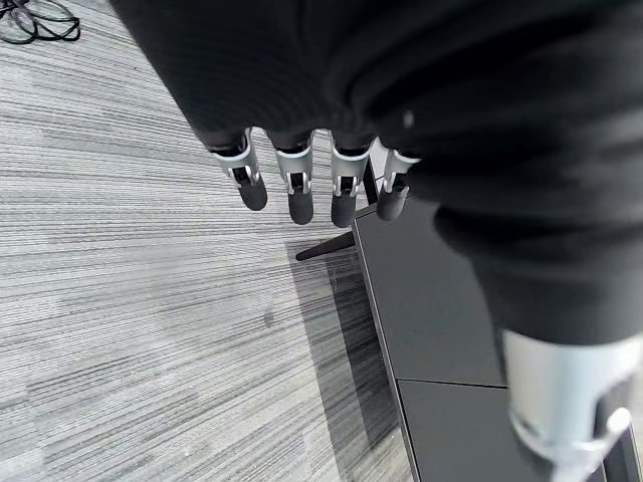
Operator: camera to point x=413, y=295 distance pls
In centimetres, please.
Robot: 63.5 centimetres
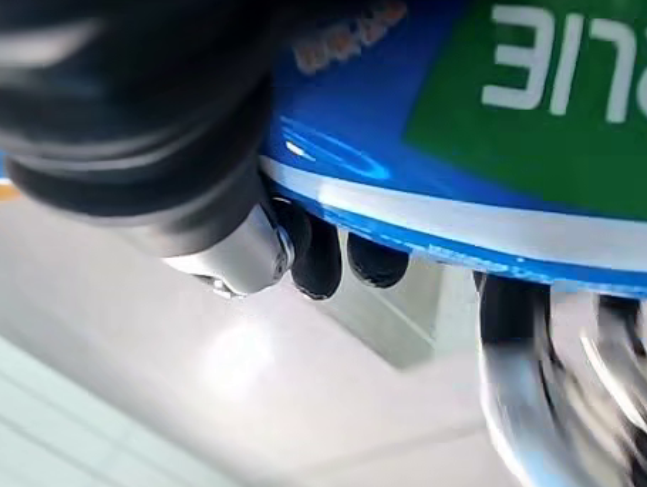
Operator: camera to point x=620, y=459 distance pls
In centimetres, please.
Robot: 13.8 centimetres
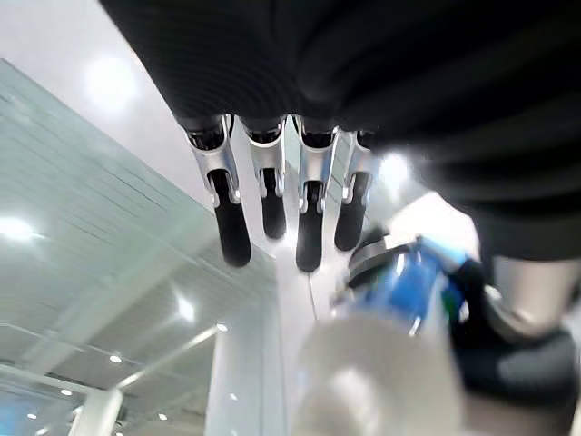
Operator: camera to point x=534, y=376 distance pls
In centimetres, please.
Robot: 13.5 centimetres
